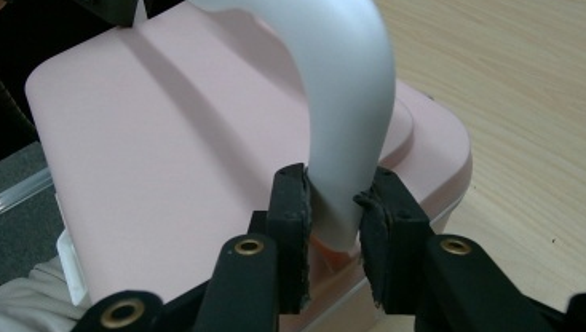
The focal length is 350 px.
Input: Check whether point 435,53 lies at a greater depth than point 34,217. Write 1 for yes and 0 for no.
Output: 0
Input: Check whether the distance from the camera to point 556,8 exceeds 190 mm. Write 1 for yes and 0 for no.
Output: 1
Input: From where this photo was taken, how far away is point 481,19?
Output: ~407 mm
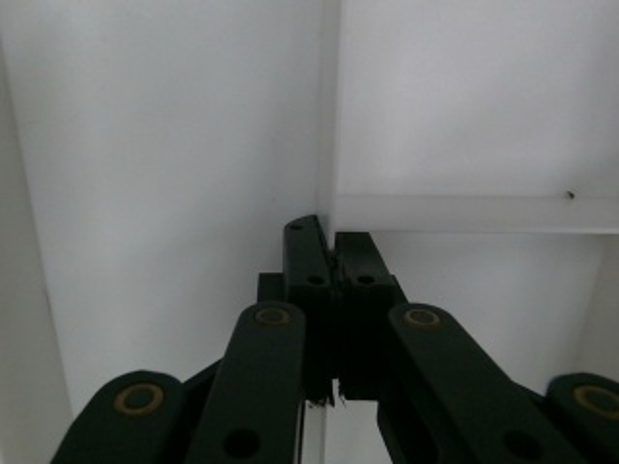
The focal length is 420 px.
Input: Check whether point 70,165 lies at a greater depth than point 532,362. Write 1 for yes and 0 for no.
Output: 0
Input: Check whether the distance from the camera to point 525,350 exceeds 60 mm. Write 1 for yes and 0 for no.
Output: 1
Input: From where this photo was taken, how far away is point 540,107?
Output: ~101 mm
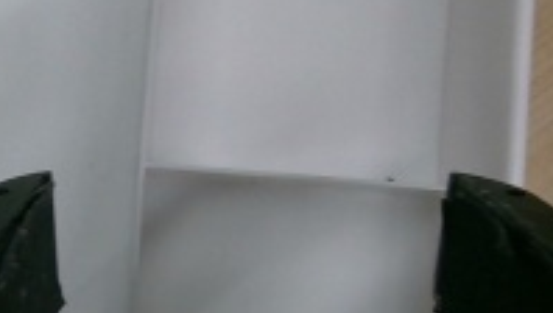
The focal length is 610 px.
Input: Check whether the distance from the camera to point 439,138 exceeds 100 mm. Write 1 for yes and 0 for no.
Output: 1
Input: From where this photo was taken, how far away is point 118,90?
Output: ~146 mm
